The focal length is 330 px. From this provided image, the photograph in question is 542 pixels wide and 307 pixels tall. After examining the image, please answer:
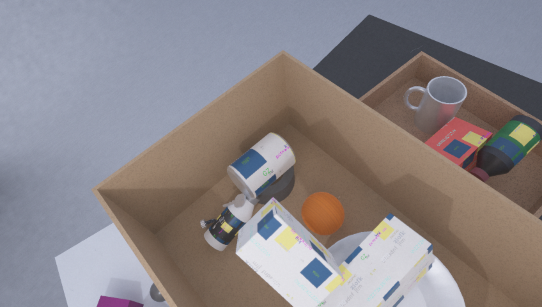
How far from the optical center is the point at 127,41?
7.009ft

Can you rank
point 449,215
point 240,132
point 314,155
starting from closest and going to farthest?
1. point 449,215
2. point 240,132
3. point 314,155

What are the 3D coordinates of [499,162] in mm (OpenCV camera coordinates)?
(408, 17, 593)

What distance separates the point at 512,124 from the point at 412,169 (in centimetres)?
24.2

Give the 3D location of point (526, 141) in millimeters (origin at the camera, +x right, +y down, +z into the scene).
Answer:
(454, -21, 590)

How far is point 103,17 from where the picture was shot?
7.545 ft

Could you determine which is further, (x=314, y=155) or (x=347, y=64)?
(x=347, y=64)

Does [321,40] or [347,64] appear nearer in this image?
[347,64]

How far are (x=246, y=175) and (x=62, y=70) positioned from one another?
2025mm

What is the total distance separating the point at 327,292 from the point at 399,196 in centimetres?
29.7

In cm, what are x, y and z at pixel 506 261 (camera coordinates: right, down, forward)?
(35.6, 16.4, 50.2)

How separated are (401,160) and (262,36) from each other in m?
1.671

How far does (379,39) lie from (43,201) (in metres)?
1.617

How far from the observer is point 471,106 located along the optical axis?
74.8cm

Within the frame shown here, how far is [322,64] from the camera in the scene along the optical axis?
2.920ft

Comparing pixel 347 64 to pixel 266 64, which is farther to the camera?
pixel 347 64

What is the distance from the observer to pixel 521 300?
0.536 meters

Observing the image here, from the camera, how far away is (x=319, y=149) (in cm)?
74.9

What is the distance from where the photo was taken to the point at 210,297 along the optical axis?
60.9cm

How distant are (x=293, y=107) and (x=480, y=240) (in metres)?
0.416

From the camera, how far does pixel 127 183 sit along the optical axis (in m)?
0.538

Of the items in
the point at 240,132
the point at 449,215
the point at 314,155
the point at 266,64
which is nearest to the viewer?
the point at 449,215

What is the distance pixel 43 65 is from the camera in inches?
82.51
